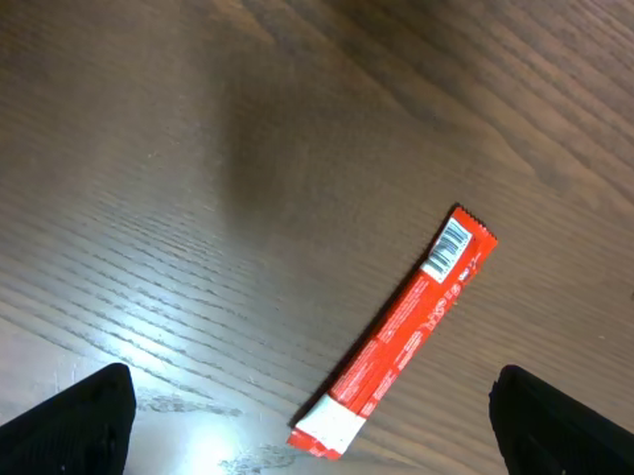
After a 30 cm push forward along its pointing axis, is the end effector still shy of the barcode? True or false?
false
Tell me the distance between the camera and the red packet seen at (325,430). Round it.
roughly 23 cm
To aim at the red packet, must I shift up or down in what my camera sees?
down
Sighting down the gripper, is the barcode within 4 cm of that line? True or false?
false
